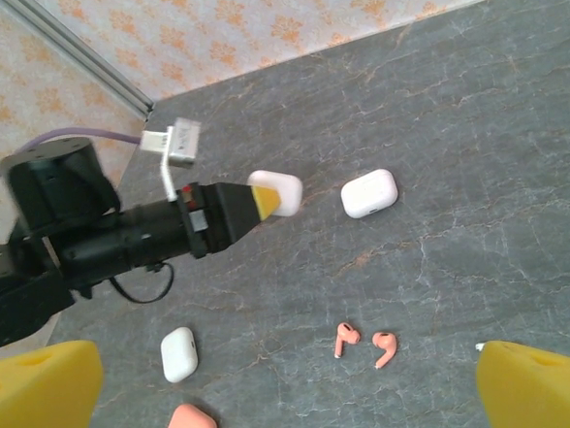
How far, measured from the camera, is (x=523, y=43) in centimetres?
40.5

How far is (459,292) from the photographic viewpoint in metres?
0.328

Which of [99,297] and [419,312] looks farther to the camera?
[99,297]

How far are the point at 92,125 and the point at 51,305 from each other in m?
0.613

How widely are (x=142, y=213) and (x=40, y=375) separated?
0.265 metres

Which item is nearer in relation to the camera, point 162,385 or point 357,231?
point 357,231

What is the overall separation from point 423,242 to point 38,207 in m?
0.331

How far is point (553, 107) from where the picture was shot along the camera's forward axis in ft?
1.169

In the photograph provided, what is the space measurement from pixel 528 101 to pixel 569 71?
0.145ft

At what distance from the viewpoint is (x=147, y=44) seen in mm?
720

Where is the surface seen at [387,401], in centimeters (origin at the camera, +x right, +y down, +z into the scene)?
(8.7, 15.9, 31.9)

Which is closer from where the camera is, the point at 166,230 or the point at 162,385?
the point at 166,230

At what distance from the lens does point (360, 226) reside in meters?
0.411

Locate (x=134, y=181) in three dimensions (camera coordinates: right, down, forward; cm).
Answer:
(-28.9, -6.1, 72.6)

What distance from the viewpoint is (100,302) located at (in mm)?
607

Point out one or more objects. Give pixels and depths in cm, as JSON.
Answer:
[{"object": "white charging cases", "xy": [368, 193], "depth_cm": 39.9}]

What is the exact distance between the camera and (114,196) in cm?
31.9

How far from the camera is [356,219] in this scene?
417mm
